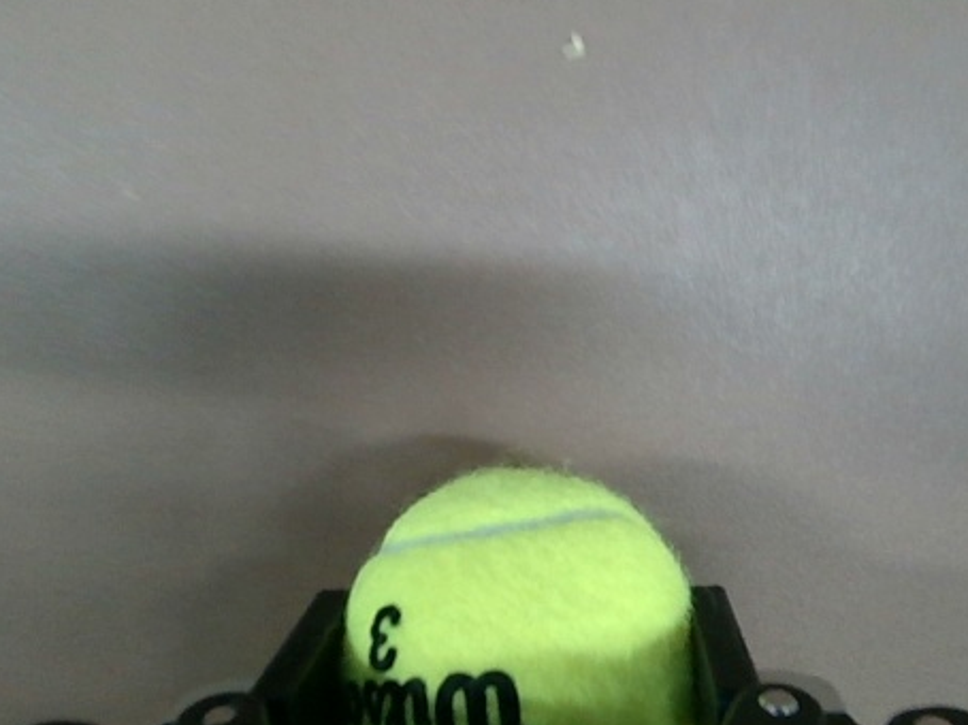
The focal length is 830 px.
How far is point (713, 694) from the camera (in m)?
0.12
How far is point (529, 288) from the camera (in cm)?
19.2
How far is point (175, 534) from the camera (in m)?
0.19
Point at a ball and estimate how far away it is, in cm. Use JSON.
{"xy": [519, 636], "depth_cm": 12.3}
